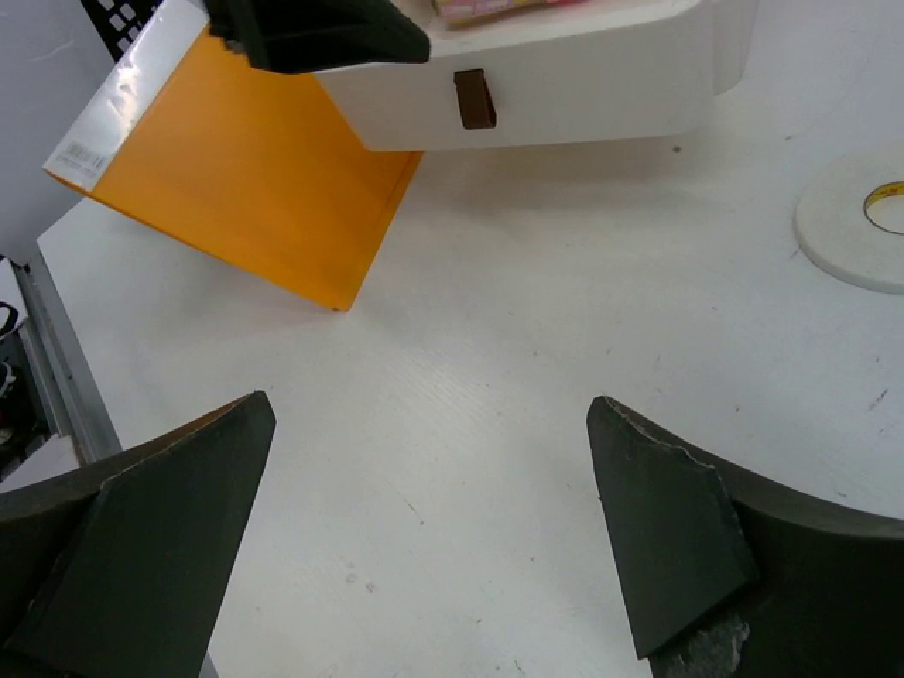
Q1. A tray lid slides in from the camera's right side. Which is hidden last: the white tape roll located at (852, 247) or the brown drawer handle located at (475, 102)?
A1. The brown drawer handle.

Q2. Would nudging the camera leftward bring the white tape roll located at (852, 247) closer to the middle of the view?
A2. No.

